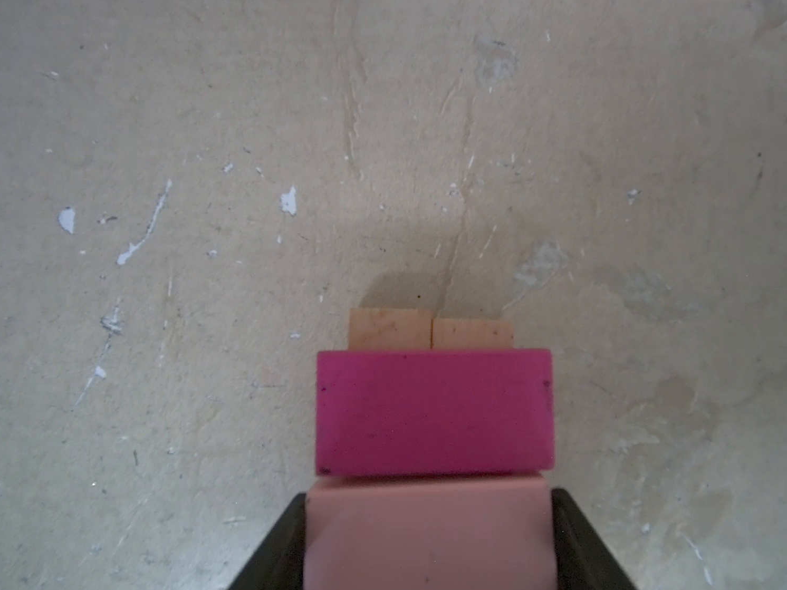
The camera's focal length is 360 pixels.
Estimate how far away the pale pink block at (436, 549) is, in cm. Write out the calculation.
Real size ≈ 5.7 cm
Edges: (305, 554), (553, 545)
Size in the image = √((553 - 305)² + (554 - 545)²) = 248 px
Distance from the camera = focal length · real size / size in the image = 360 · 5.7 / 248 = 8.3 cm
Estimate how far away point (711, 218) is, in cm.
12.8
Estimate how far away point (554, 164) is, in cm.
12.6
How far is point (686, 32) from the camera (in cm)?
13.2
